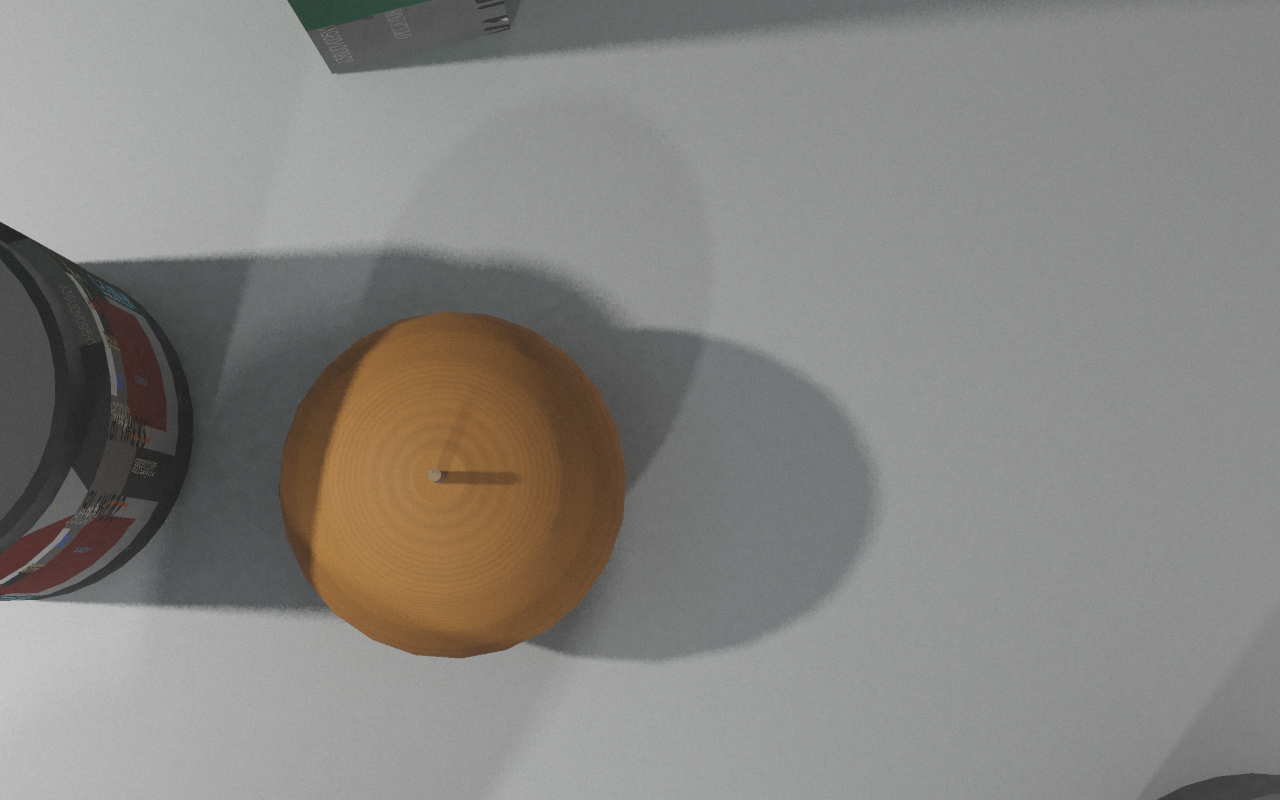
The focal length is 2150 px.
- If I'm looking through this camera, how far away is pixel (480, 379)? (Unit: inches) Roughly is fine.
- 17 in
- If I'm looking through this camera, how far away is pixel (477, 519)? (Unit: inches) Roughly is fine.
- 16 in
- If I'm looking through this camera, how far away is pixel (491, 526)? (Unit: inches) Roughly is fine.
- 16 in
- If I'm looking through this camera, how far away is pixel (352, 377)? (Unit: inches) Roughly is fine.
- 17 in
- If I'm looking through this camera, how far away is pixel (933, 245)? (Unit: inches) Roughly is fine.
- 19 in
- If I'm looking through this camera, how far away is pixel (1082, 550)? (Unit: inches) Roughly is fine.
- 19 in
